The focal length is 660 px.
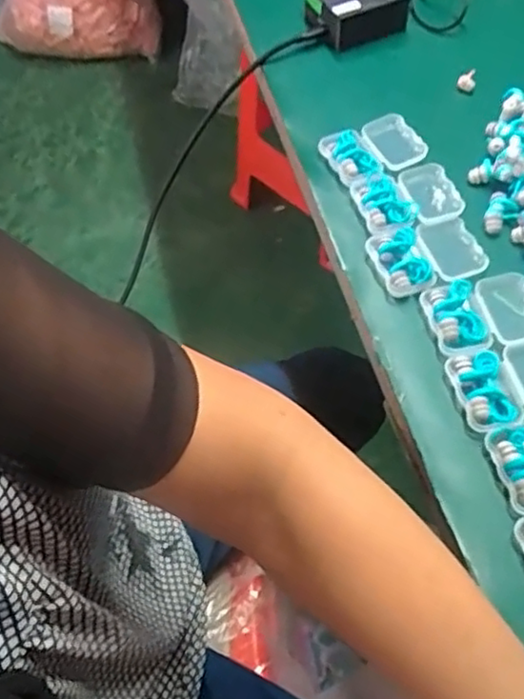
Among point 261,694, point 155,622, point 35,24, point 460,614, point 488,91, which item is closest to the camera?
point 460,614

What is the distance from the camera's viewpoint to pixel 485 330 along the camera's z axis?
0.439 metres

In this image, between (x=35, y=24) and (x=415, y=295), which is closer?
(x=415, y=295)

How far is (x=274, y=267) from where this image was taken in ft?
5.045

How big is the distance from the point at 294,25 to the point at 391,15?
0.306ft

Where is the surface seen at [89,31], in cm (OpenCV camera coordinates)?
(-48.4, -88.8, 190.3)

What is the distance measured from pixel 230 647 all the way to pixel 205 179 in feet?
3.994

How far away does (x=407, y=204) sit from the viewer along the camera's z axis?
497 millimetres

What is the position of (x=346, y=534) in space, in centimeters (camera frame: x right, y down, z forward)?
(3.6, 7.9, 27.6)

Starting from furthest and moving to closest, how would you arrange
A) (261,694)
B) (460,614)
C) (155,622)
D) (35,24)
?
1. (35,24)
2. (261,694)
3. (155,622)
4. (460,614)

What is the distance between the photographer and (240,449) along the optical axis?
0.278 meters

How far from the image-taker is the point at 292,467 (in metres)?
0.282

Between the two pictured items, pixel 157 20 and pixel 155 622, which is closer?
pixel 155 622

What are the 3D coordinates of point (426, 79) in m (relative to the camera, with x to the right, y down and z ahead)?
(0.151, -0.247, 0.611)

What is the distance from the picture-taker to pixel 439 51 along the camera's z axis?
2.060 feet

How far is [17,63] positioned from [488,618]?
7.067 ft

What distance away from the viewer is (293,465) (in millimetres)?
283

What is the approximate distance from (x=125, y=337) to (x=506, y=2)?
62.7 centimetres

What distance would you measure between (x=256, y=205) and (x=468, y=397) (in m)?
1.209

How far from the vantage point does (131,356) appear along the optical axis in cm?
26.4

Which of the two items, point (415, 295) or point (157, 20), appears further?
point (157, 20)

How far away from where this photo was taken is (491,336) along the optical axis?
43.6 centimetres

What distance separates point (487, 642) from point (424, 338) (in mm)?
231
